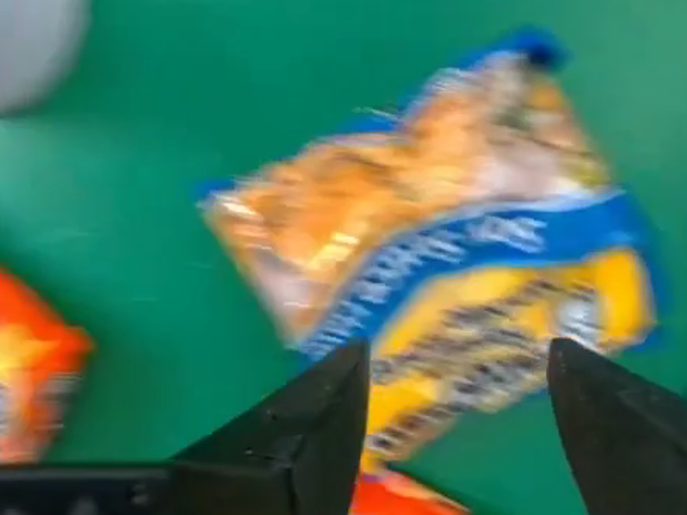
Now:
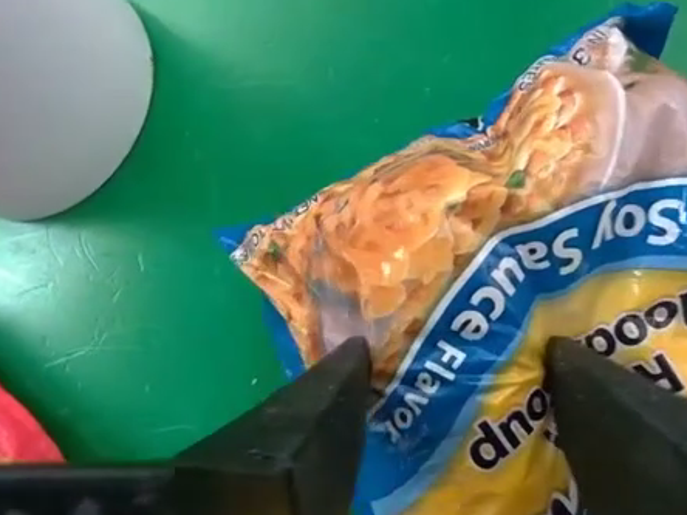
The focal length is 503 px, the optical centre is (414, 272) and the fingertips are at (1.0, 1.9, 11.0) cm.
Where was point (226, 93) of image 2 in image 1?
[159, 8]
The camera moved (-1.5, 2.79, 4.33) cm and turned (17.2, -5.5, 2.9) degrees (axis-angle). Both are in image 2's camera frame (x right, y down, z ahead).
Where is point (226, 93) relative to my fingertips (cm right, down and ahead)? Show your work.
In image 1: (159, 8)
Lens distortion: small
Corrected for the turn = (159, 8) rotated by (-17.2, 5.5, -2.9) degrees = (230, 195)
Parallax in y = 195 - 93 = 102 px
Pixels from centre = 195 - 272 = -77 px
Depth = (focal length * move down - pixels from centre * move ahead) / parallax = (503 * 2.79 - (-77) * 4.33) / 102 = (1403.37 - (-333.41)) / 102 = 1736.78 / 102 = 17.0 cm
Right of the camera = (x - centre x) * depth / focal length = (226 - 414) * 17.0 / 503 = -6.4 cm
Down from the camera = (y - centre y) * depth / focal length = (93 - 272) * 17.0 / 503 = -6.0 cm
From the fingertips = (right, down, depth) - fingertips = (-6.4, -6.0, 17.0) - (1.0, 1.9, 11.0) = (-7.4, -7.9, 6.0) cm
Is that point where the fingertips would close? no
